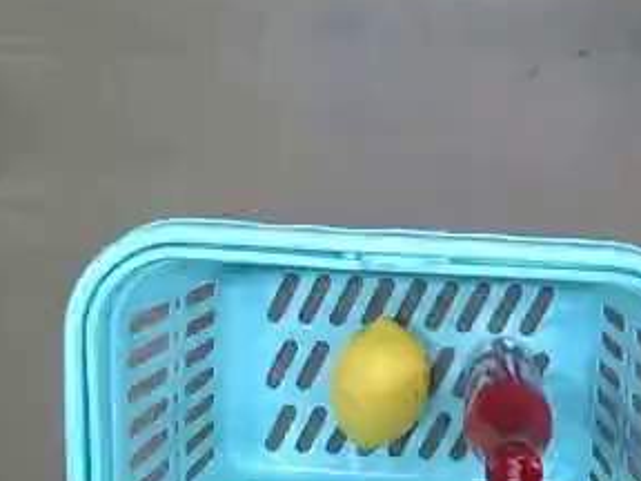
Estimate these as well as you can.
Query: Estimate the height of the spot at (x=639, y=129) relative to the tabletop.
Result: 0.000 m
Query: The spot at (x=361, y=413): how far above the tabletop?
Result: 0.057 m
